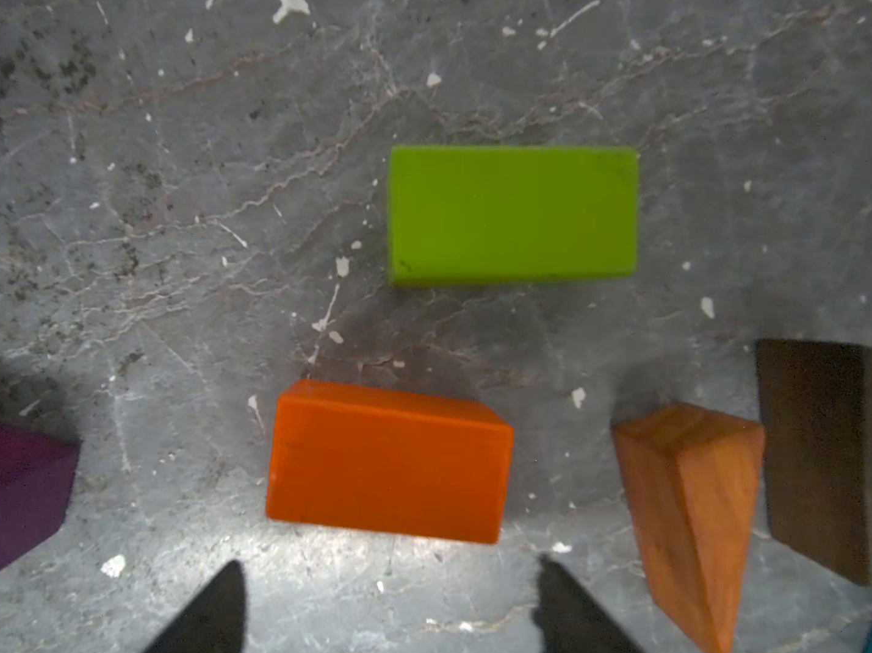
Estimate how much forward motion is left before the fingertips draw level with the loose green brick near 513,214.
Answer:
About 40 millimetres, forward only.
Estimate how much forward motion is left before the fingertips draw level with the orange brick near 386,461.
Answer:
About 16 millimetres, forward only.
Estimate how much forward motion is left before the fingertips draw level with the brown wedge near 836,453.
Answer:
About 30 millimetres, forward only.
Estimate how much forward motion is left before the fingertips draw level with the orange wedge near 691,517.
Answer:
About 16 millimetres, forward only.
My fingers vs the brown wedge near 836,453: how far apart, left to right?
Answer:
From here, 124 millimetres right.
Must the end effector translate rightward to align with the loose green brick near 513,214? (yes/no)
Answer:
Yes
